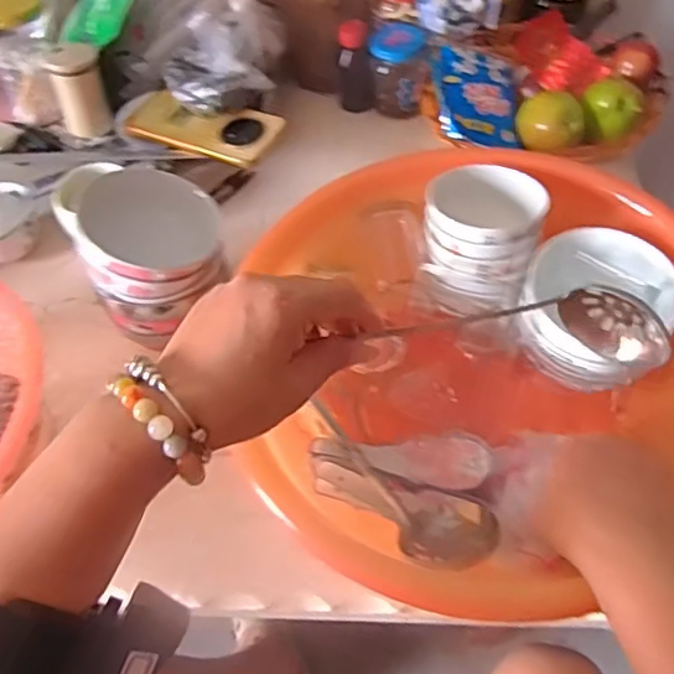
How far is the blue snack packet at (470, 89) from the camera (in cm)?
72.5
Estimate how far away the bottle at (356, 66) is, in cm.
80.2
